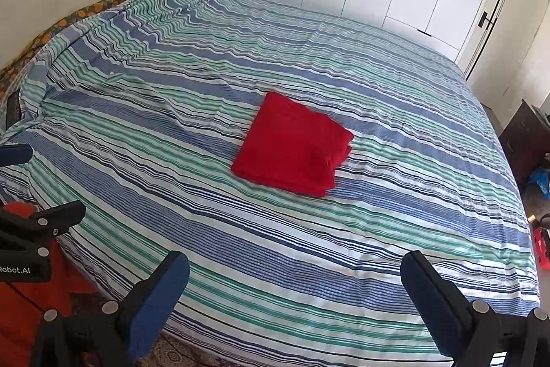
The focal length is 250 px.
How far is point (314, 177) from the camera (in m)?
0.46
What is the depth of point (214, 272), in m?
0.32
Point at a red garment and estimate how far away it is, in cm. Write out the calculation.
Pixel: (293, 149)
Opposite edges: (249, 130), (334, 169)
Span in the image = sqrt((334 - 249)^2 + (169 - 130)^2) = 94 px
Actual span: about 18.8 cm
Depth = focal length * actual span / span in the image = 250 * 18.8 / 94 = 50.0 cm
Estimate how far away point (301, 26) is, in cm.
107.9
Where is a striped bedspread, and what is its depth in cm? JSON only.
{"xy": [141, 103], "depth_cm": 53.2}
